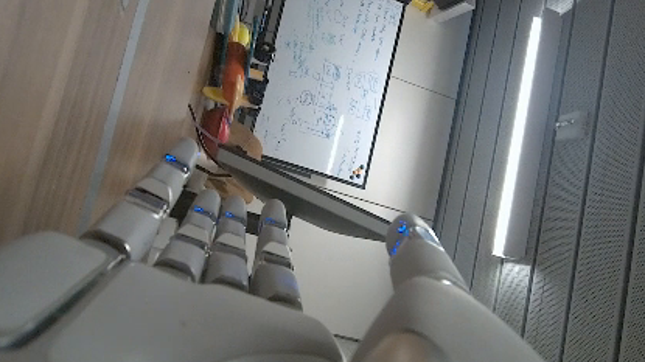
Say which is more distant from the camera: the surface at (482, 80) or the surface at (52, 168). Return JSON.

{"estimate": "surface at (482, 80)"}

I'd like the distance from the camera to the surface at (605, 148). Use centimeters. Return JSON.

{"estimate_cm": 154}

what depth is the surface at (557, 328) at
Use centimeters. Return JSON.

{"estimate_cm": 151}

